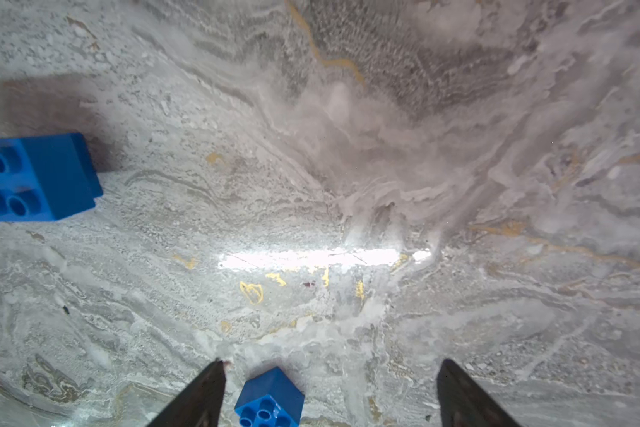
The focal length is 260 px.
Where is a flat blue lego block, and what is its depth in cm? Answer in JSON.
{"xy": [28, 177], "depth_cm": 10.2}
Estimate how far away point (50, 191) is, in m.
0.107
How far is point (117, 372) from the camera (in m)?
0.200
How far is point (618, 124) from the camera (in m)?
0.108
